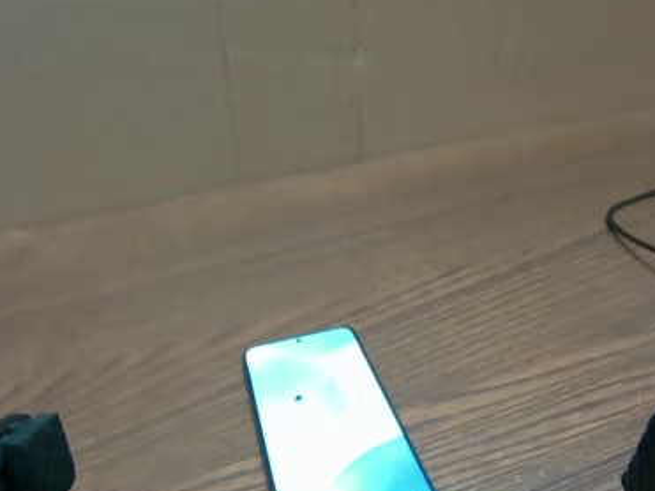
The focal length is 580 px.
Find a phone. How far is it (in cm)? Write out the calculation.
Location: (334, 438)
Edge pixels: (265, 464), (404, 432)
Size in the image = √((404 - 265)² + (464 - 432)²) = 143 px
Actual size ≈ 7.5 cm
Depth = focal length · actual size / size in the image = 580 · 7.5 / 143 = 30.4 cm
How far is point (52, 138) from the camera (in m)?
0.55
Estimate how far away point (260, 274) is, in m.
0.47
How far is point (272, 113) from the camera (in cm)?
62.0
